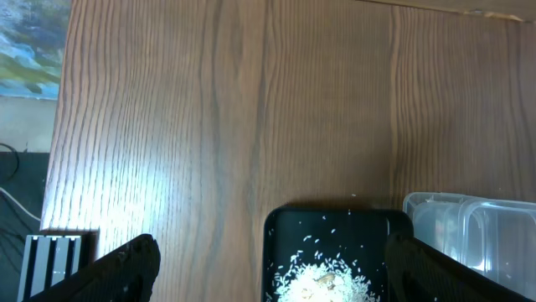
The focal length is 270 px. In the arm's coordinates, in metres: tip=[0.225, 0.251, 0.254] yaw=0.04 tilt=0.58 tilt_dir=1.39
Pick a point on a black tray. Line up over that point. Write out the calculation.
Black tray: pixel (363, 226)
Where the gripper would land: (240, 199)
Offset right in the picture ≈ 0.168 m
Offset up in the picture ≈ -0.037 m
Picture right, in the arm's axes = (cos(yaw), sin(yaw)) = (cos(0.04), sin(0.04)) = (0.999, 0.040)
Picture up, in the arm's axes = (-sin(yaw), cos(yaw)) = (-0.040, 0.999)
Move = offset right × picture right + offset up × picture up = 0.168 × (0.999, 0.040) + (-0.037) × (-0.040, 0.999) = (0.169, -0.030) m
New position = tip + move = (0.225, 0.251) + (0.169, -0.030) = (0.394, 0.221) m
Length of the move = √(0.169² + (-0.030)²) = 0.172 m
Lined up before moving (within 0.02 m)? 0.172 ≥ 0.02, so no
